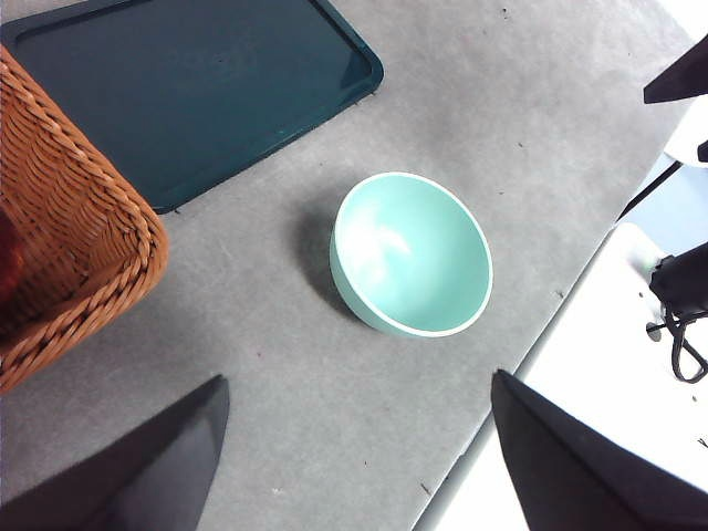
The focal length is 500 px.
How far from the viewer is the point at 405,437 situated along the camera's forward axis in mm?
341

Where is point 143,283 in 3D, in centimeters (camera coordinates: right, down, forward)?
(-10.8, 0.9, 24.8)

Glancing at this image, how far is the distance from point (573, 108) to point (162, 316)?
1.639 ft

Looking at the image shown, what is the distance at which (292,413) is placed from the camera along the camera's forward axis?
0.316 meters

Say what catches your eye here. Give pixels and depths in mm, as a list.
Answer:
- basket (66,221): 282 mm
- bowl (412,252): 402 mm

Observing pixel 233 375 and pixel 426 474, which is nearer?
pixel 233 375

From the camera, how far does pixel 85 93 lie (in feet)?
1.106

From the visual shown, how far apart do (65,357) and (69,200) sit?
86mm

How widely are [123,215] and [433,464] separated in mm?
248

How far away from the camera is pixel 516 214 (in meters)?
0.471

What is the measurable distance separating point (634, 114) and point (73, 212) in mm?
628

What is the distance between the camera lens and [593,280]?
476mm

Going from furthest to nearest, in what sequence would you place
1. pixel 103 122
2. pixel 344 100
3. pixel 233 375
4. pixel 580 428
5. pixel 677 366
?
pixel 677 366, pixel 344 100, pixel 103 122, pixel 233 375, pixel 580 428

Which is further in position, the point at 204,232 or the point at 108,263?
the point at 204,232

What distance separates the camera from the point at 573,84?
0.596 meters

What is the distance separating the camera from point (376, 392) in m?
0.345

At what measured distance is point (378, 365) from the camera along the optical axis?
354mm

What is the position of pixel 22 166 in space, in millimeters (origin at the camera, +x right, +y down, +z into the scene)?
(-188, -55, 279)
